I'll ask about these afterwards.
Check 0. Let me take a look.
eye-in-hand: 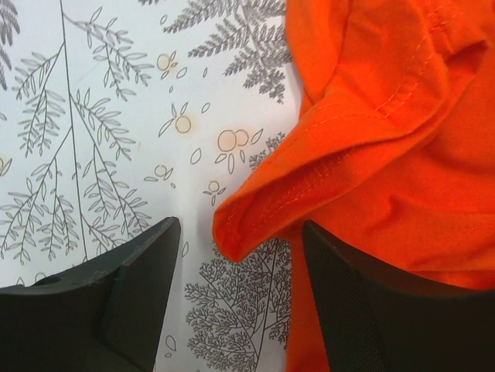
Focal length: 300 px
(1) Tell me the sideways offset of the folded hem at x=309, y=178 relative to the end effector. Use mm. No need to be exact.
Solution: 27 mm to the right
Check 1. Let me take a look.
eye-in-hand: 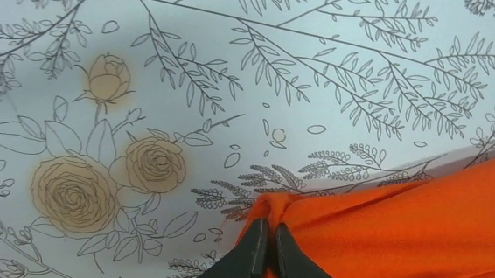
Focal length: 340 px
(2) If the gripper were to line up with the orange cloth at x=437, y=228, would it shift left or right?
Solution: right
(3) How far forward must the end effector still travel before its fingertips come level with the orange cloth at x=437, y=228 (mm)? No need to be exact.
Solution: ~5 mm
